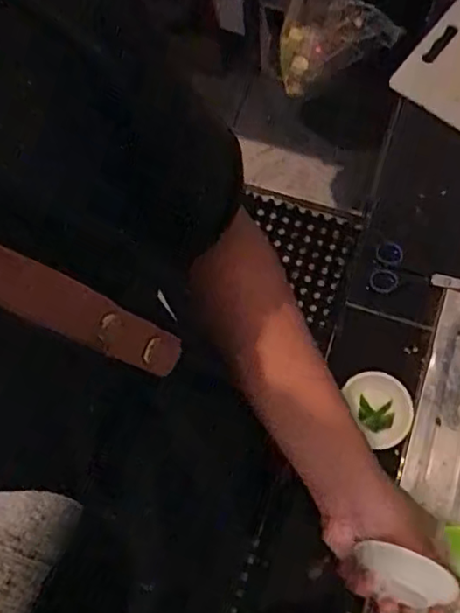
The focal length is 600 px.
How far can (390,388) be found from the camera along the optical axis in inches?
25.08

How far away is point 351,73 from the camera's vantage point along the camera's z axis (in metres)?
0.988

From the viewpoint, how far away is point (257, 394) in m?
0.461

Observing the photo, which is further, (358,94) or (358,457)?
(358,94)

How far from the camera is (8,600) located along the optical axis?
0.860ft

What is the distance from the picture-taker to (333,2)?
0.903 meters

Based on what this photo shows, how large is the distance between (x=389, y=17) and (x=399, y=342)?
0.530 m

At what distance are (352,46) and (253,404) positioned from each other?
688 millimetres

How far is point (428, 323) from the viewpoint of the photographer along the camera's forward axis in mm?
674

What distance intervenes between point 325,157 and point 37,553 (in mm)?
1490

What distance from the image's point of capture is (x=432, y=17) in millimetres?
827

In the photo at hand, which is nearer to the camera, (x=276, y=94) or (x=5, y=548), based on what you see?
(x=5, y=548)

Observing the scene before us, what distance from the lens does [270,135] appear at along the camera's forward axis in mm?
1753

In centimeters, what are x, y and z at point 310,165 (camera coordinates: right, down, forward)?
(22.5, -39.3, 164.4)

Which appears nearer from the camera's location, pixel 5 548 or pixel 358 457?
pixel 5 548

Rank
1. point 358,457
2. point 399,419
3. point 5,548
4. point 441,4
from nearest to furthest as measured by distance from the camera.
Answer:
point 5,548 → point 358,457 → point 399,419 → point 441,4

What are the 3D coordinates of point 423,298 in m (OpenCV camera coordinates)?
(0.225, -0.010, 0.682)

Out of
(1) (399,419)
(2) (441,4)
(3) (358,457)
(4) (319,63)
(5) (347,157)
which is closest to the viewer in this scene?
(3) (358,457)

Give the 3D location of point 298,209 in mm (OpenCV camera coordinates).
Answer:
(188, -264, 1608)

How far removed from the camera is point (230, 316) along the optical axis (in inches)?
17.45

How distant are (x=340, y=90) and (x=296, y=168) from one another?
21.87 inches

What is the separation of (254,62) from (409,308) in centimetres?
117.5

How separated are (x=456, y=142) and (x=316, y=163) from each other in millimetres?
921
